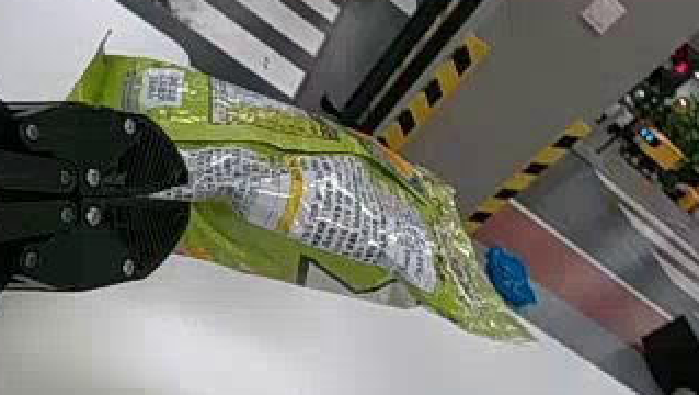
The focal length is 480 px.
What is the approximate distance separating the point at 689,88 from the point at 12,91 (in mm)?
9335

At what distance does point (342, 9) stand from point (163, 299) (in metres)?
4.307

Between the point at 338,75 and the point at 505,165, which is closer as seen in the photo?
the point at 505,165

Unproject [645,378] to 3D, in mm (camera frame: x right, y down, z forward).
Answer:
(1672, 1025, 2732)

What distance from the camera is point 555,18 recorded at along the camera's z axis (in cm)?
195.3

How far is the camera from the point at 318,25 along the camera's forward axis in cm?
353.7

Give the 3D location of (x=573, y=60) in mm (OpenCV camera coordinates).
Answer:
(942, -580, 2025)

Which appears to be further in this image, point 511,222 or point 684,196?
point 684,196

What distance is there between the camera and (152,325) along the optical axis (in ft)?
1.094

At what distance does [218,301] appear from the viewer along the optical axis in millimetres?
386

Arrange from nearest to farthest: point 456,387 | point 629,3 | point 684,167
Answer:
point 456,387
point 629,3
point 684,167

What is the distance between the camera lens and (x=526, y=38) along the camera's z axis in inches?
79.09

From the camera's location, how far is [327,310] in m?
0.456

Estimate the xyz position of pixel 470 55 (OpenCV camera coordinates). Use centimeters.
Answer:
(51.8, -61.2, 206.3)

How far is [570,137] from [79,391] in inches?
89.96

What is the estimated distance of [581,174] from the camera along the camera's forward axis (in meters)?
5.860

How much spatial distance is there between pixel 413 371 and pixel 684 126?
30.510 ft

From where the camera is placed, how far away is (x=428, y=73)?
2338mm

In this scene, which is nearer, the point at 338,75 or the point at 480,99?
the point at 480,99

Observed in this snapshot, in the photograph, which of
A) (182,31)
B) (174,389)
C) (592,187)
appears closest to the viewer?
(174,389)

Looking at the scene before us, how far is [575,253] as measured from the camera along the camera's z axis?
3543 mm

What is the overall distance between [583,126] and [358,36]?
7.641 ft

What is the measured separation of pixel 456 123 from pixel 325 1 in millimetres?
2424
